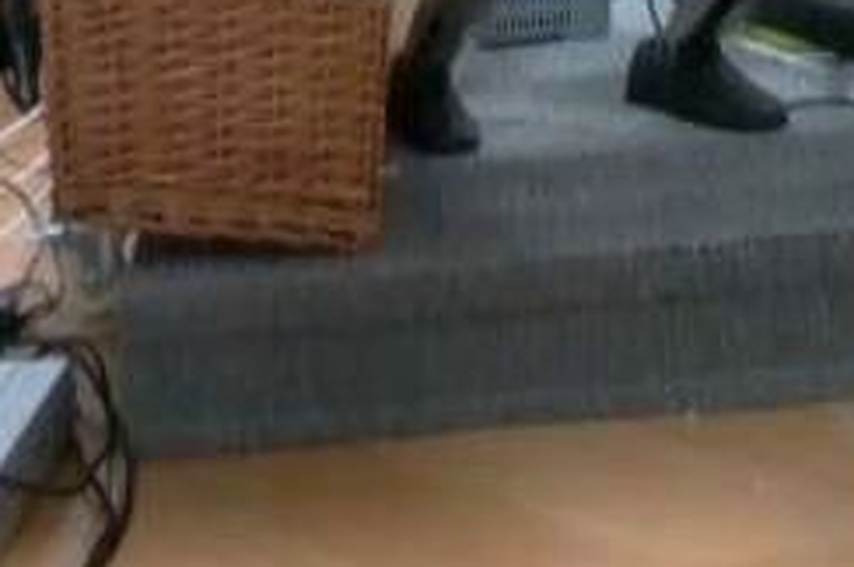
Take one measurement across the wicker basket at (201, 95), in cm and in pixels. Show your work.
Actual size: about 28.9 cm
Edge pixels: (44, 84), (383, 108)
Size in pixels = sqrt((383 - 44)^2 + (108 - 84)^2) = 340 px
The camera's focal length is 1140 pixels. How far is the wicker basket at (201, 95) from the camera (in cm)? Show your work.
Depth = focal length * actual size / size in pixels = 1140 * 28.9 / 340 = 96.9 cm
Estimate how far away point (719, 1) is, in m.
1.187
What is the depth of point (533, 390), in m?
0.975
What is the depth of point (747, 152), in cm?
112.0
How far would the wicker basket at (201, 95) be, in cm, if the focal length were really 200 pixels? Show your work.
Depth = focal length * actual size / size in pixels = 200 * 28.9 / 340 = 17.0 cm
